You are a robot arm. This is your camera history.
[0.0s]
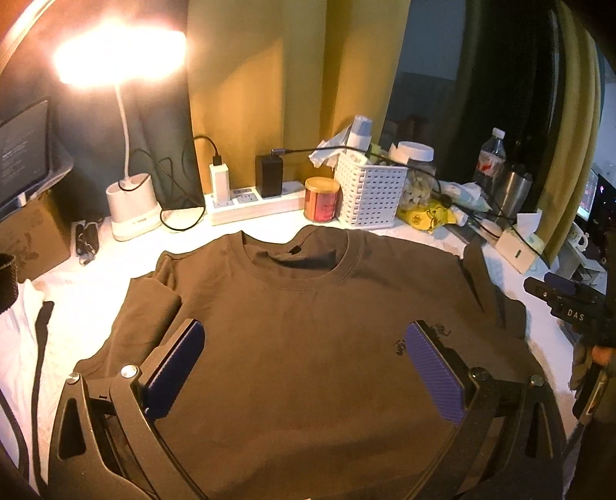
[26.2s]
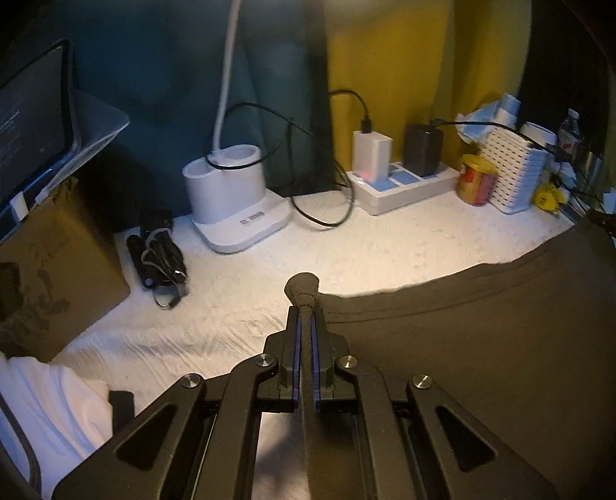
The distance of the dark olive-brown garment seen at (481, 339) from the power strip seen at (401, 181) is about two hundred eleven millimetres.
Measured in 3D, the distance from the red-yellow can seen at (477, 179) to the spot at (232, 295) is three hundred thirty-seven millimetres.
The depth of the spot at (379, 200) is two hundred fifty-three millimetres.
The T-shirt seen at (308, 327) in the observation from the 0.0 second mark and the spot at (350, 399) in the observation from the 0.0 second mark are eighty-seven millimetres apart.
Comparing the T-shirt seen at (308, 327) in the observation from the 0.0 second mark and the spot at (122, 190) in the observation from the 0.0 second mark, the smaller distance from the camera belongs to the T-shirt seen at (308, 327) in the observation from the 0.0 second mark.
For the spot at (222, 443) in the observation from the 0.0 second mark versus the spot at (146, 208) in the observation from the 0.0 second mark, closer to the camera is the spot at (222, 443) in the observation from the 0.0 second mark.
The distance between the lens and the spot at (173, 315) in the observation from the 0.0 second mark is two hundred nineteen millimetres.
